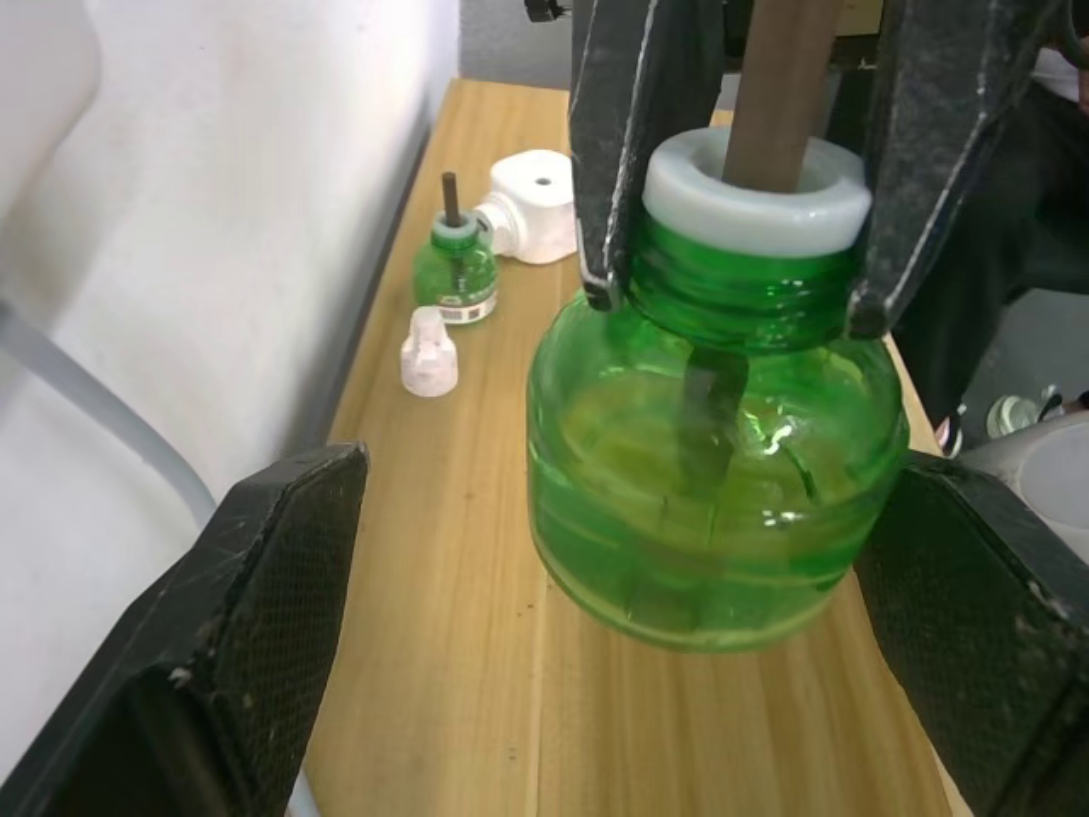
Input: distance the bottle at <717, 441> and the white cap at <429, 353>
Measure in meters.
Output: 0.250m.
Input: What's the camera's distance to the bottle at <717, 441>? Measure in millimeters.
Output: 75mm.
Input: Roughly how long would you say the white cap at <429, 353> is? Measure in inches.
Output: 1.7in.
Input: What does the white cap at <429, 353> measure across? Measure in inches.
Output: 1.0in.
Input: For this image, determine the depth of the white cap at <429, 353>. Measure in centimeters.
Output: 31.4cm.
